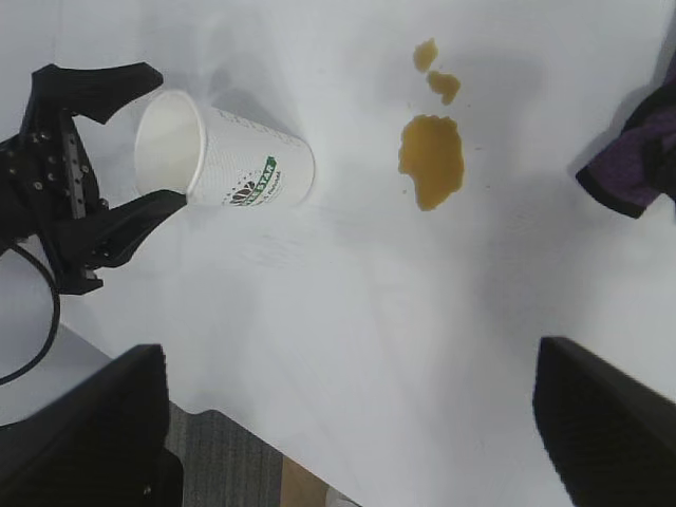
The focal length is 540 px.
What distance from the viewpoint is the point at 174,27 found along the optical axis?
554 mm

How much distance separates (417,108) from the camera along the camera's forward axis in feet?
1.214

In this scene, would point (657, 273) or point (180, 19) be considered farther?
point (180, 19)

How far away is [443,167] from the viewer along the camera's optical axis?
358 mm

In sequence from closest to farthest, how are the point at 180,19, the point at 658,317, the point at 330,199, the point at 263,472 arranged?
1. the point at 658,317
2. the point at 330,199
3. the point at 180,19
4. the point at 263,472

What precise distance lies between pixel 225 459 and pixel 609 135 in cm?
166.4

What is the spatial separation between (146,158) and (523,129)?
23.6cm

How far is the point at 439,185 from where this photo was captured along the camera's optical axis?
1.179 ft

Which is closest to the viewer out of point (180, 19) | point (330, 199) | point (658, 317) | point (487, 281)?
point (658, 317)

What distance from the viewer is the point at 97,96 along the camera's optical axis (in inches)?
14.21

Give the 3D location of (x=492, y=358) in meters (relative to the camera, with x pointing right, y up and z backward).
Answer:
(0.093, -0.073, -0.336)

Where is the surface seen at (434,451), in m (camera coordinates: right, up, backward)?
(0.062, -0.140, -0.362)

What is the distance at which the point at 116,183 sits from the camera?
630 millimetres

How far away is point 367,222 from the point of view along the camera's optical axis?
398 mm

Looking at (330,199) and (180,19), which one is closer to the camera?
(330,199)

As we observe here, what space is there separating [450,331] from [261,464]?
1.397 metres

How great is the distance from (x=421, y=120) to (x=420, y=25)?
0.211ft

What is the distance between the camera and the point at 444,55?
1.173 feet

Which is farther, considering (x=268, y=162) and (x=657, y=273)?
(x=268, y=162)

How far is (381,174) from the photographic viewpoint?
0.390 meters

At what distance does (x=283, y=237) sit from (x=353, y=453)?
0.586ft

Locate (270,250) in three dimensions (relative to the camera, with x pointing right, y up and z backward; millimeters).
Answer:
(-60, -8, -464)

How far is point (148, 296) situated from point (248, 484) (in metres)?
1.236
